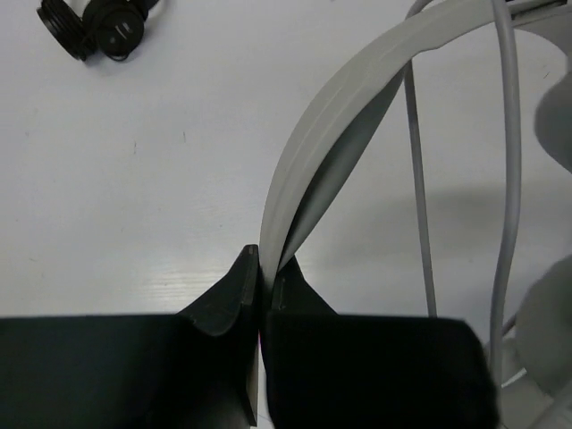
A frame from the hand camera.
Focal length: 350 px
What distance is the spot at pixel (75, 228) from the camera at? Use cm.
~41.9 centimetres
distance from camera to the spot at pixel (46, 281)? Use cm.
~40.8 centimetres
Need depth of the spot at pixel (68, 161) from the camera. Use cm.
~43.9 centimetres
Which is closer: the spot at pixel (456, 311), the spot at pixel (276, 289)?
the spot at pixel (276, 289)
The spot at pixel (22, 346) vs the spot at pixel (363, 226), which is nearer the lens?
the spot at pixel (22, 346)
